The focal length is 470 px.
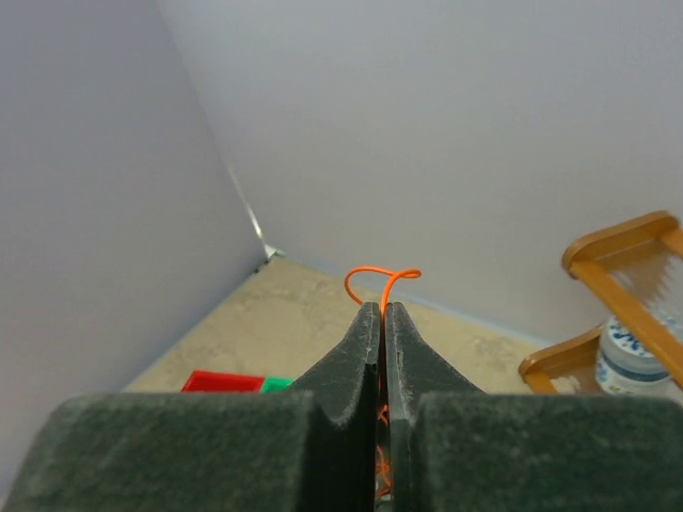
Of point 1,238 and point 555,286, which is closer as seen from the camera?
point 555,286

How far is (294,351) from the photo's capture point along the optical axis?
77.7cm

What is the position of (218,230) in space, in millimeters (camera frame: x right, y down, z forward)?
(-239, -49, 938)

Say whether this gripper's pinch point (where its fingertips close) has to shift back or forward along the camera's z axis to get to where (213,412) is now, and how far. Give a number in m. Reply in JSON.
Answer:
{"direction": "back", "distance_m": 0.115}

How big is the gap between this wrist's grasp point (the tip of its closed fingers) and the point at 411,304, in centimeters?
64.0

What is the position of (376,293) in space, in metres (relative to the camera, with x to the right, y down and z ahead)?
(0.064, 0.068, 0.833)

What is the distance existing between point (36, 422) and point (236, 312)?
34.3cm

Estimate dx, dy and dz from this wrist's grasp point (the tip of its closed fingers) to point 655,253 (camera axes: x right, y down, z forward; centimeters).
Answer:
(25.8, -2.0, 22.5)

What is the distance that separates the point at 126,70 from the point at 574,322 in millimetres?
752

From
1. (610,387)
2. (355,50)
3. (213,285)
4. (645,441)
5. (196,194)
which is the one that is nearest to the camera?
(645,441)

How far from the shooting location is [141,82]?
75.7 cm

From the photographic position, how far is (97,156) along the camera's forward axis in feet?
2.415

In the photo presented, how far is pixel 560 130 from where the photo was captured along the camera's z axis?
45.5 cm

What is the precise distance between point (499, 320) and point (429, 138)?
308 mm

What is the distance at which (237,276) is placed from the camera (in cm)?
99.8

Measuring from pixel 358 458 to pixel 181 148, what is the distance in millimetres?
858

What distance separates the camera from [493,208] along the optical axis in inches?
22.38

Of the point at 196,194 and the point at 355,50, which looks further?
the point at 196,194

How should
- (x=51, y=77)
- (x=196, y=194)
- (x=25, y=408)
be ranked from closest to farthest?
1. (x=51, y=77)
2. (x=25, y=408)
3. (x=196, y=194)

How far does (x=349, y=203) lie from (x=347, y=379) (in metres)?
0.671

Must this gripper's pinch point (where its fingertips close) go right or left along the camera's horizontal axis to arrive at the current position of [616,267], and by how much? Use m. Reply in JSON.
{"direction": "right", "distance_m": 0.221}

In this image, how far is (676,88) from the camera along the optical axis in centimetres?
36.9

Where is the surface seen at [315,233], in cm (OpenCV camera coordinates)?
(-4.6, -4.2, 86.8)

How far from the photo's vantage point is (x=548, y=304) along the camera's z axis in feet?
1.999

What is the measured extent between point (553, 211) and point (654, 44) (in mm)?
200

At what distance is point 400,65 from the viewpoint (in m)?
0.532

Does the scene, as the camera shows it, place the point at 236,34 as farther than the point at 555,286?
Yes
